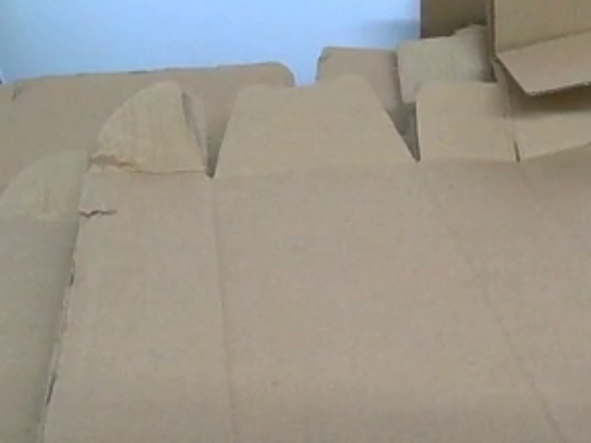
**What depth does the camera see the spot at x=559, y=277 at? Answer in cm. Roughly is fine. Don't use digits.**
twenty-eight centimetres

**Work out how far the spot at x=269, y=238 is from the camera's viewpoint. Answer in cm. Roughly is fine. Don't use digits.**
thirty centimetres

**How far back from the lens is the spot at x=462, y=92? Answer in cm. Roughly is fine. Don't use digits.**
thirty-seven centimetres

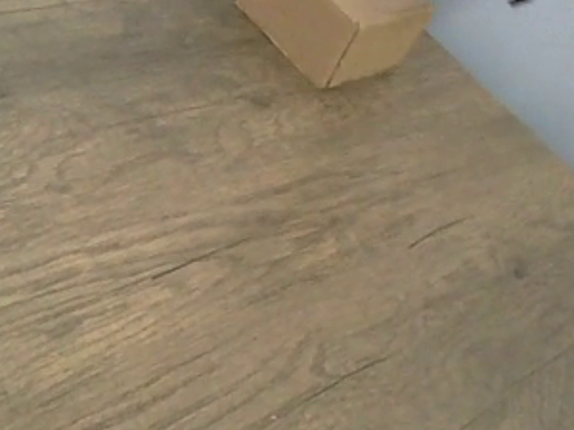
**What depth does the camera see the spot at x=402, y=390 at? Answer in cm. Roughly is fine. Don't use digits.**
forty-three centimetres

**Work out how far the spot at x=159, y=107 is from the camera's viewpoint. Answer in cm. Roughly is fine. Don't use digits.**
fifty-one centimetres

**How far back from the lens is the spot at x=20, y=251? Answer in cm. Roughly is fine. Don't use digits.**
thirty-nine centimetres

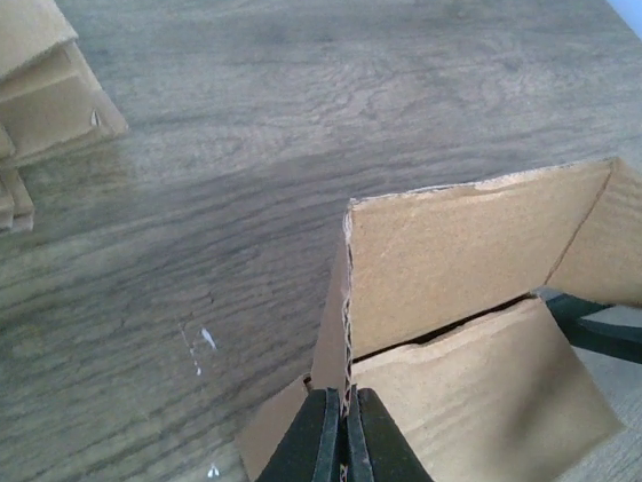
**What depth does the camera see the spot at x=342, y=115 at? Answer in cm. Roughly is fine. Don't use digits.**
thirty-four centimetres

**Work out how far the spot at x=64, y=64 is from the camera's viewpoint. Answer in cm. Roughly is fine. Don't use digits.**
twenty-six centimetres

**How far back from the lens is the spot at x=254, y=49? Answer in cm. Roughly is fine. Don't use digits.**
thirty-four centimetres

